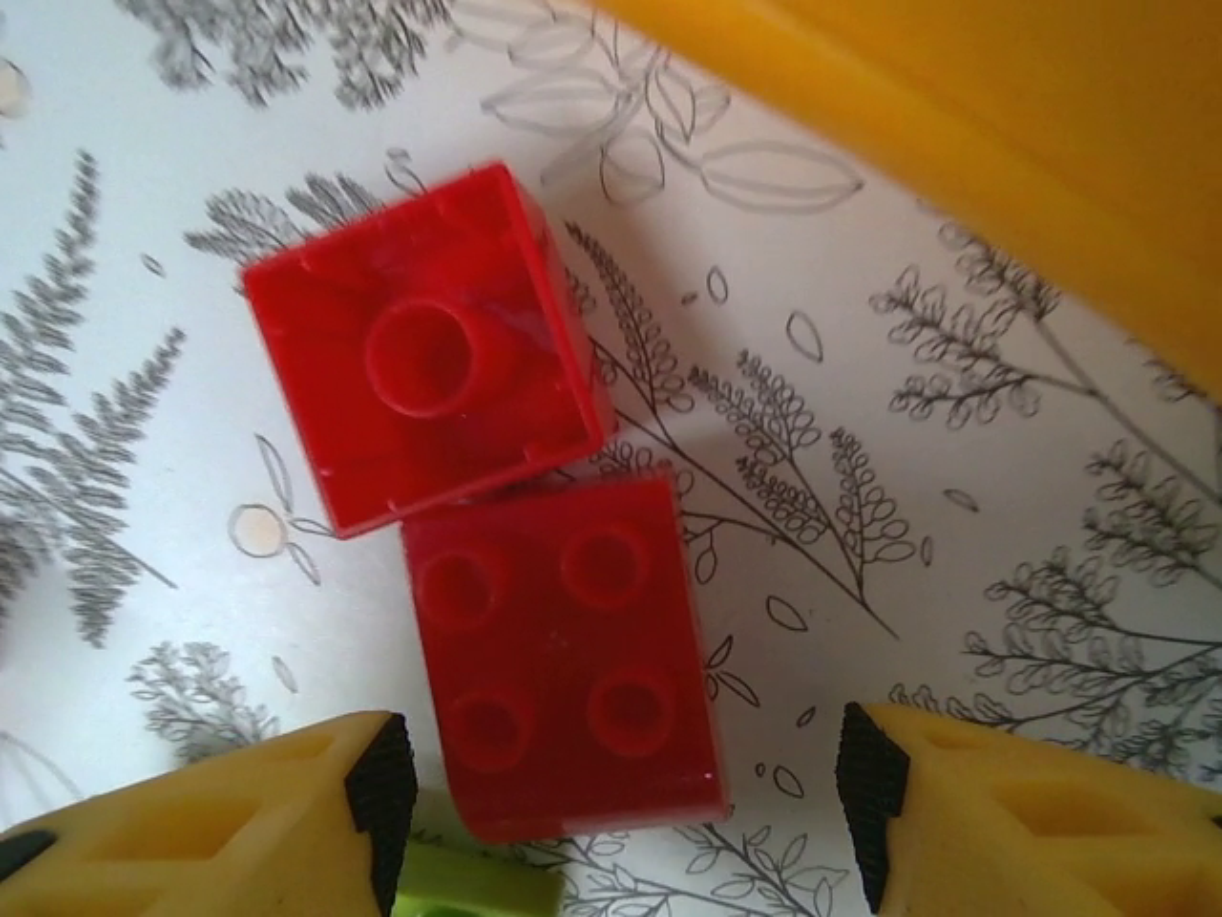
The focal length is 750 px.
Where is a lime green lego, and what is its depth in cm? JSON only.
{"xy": [478, 883], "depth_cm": 10.1}
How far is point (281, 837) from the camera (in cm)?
6.2
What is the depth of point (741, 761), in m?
0.102
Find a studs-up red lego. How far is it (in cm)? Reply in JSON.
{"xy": [564, 660], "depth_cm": 8.3}
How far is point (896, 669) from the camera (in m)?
0.099
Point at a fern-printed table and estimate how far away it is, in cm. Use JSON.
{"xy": [172, 191], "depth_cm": 10.5}
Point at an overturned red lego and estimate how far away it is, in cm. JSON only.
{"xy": [422, 373], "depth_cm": 8.1}
